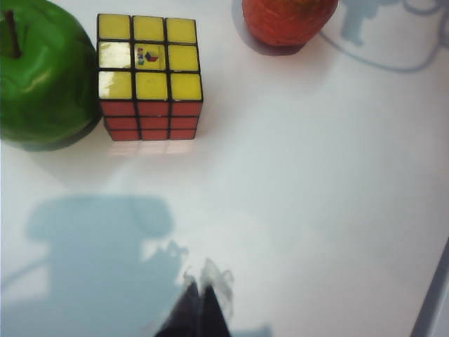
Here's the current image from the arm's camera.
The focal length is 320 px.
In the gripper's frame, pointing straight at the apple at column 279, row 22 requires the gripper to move up.
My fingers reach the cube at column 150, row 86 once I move 4 cm to the left, 3 cm up and 11 cm forward.
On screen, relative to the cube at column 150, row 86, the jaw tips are lower.
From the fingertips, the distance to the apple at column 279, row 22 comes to 20 cm.
